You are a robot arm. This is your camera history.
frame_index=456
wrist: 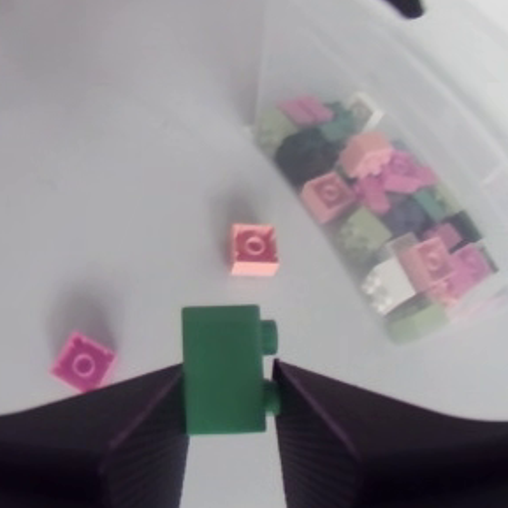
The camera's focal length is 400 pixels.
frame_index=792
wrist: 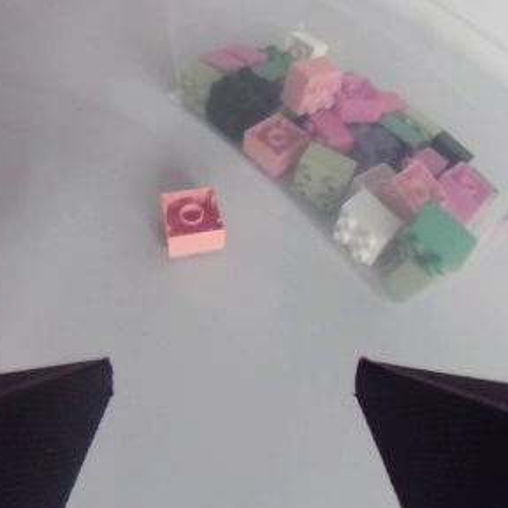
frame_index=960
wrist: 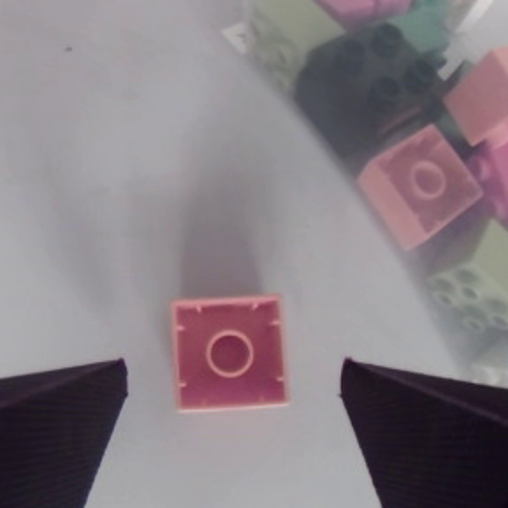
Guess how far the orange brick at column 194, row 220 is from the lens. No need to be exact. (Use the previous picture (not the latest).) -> Estimated at 9 in.
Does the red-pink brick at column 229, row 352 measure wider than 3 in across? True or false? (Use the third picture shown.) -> False.
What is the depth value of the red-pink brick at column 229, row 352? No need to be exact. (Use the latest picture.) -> Estimated at 4 in.
